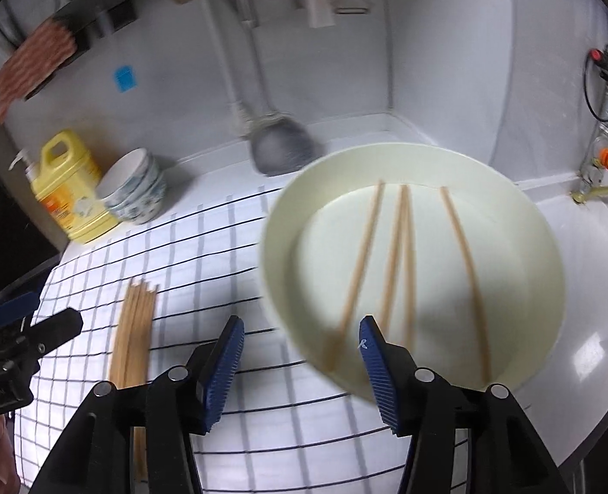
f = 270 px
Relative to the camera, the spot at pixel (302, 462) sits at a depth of 16.4 centimetres.
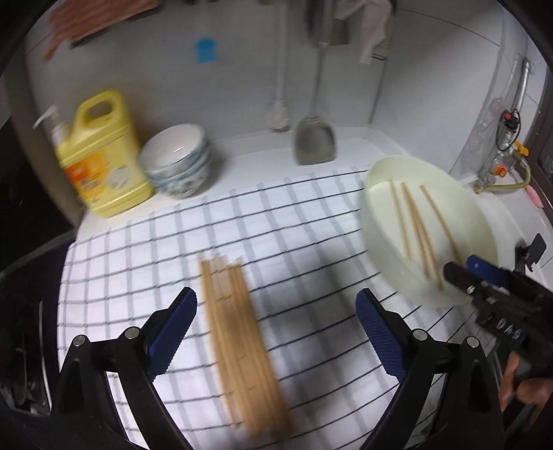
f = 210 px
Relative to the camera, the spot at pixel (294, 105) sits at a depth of 38.2 centimetres.
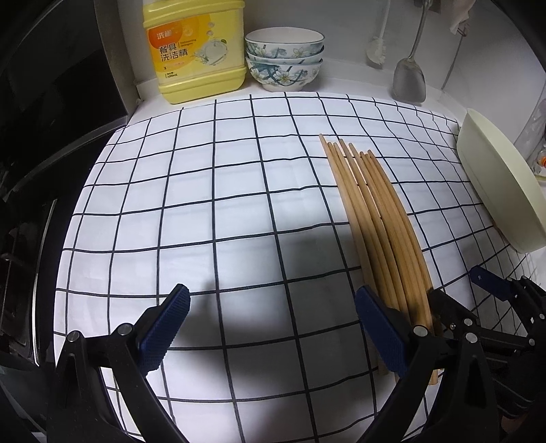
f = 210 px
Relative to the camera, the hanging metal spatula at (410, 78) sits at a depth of 25.6 centimetres.
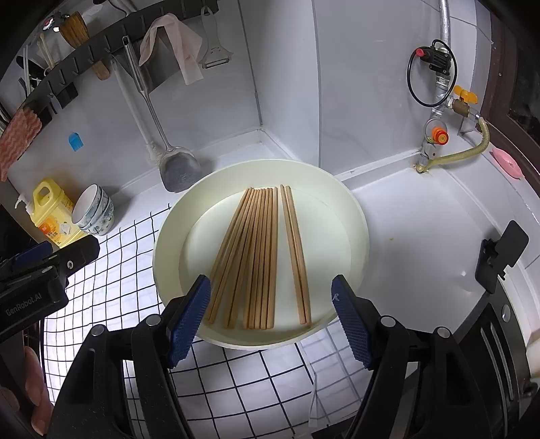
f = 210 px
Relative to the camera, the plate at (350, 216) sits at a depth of 27.6 centimetres.
